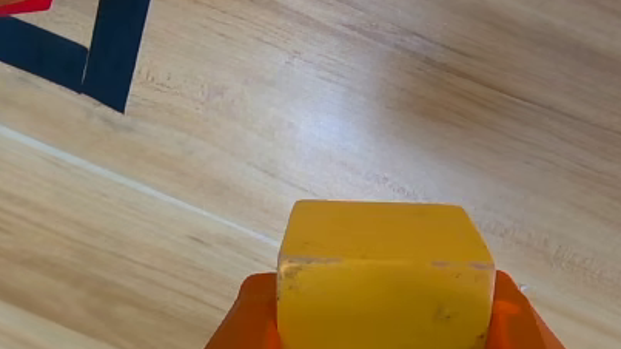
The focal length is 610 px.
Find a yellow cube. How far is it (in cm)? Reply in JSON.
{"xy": [387, 284], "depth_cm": 12.2}
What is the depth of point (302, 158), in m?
0.25
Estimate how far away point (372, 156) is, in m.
0.25
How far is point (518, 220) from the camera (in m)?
0.25
